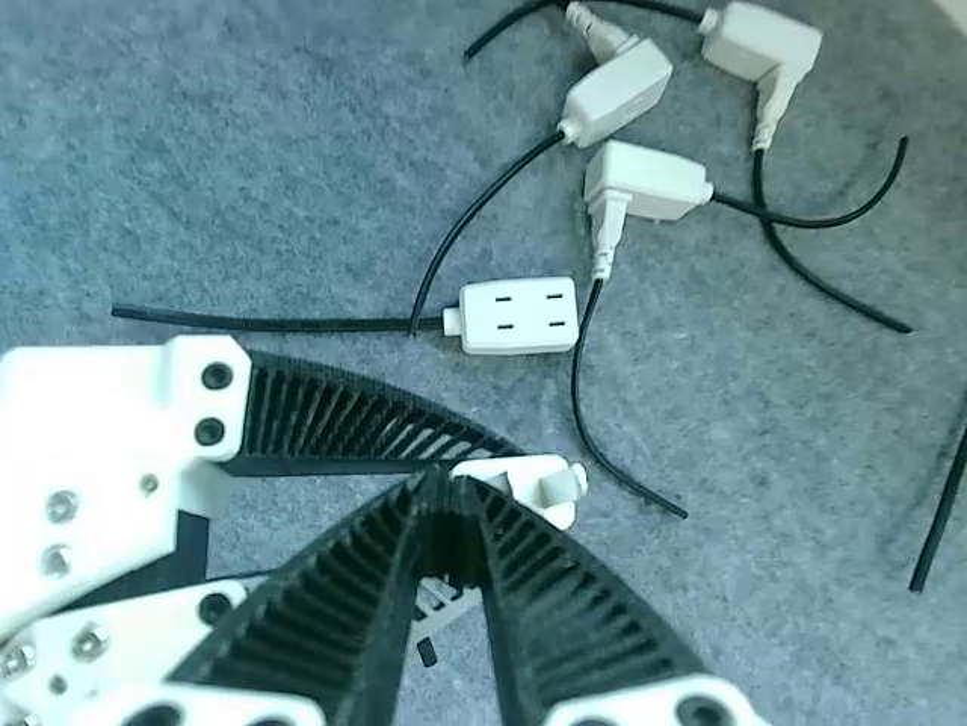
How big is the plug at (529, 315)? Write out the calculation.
Physical size ≈ 5.5 cm
Opposite edges: (445, 322), (576, 312)
Size in the image = √((576 − 445)² + (322 − 312)²) = 131 px
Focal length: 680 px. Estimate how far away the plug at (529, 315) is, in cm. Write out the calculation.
Depth = focal length × physical size / size in the image = 680 × 5.5 / 131 = 28.5 cm
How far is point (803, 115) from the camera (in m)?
0.350
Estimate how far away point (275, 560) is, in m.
0.266
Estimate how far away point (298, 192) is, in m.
0.293
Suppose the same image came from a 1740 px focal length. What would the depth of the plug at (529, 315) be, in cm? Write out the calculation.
Depth = focal length × physical size / size in the image = 1740 × 5.5 / 131 = 73.1 cm
